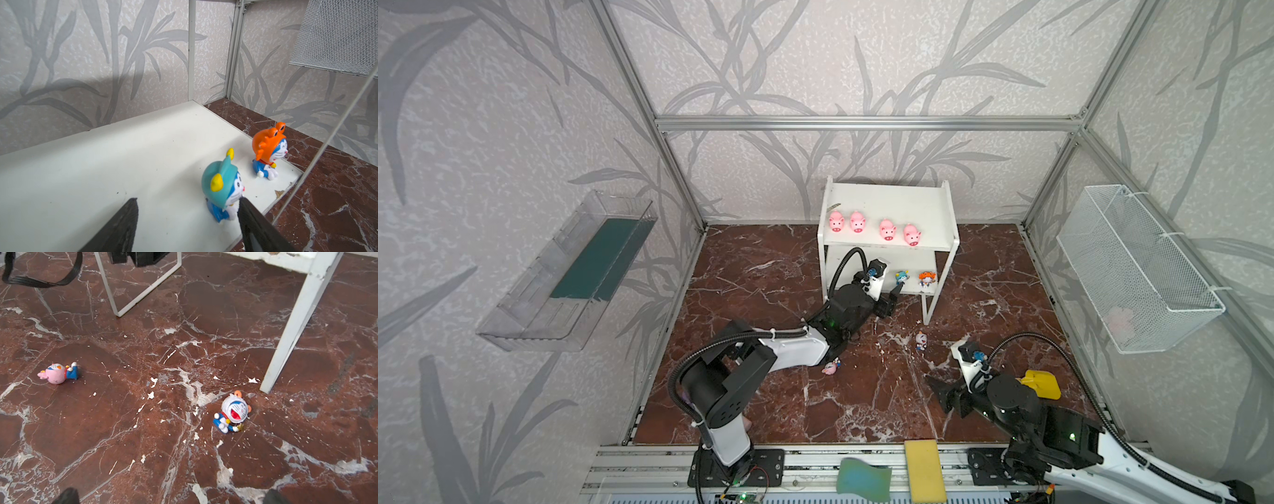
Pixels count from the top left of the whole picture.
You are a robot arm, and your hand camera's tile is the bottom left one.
Input: What's the camera depth reading for the white-blue figurine at pixel (232,411) (mm)?
Output: 245 millimetres.
Input: find the forward offset of the pink figurine at pixel (58,374) from the fingertips along the tool axis
Answer in mm.
Output: 216 millimetres.
Input: Please say if the pink figurine at pixel (58,374) is on the left or right of the tool.
Output: Left.
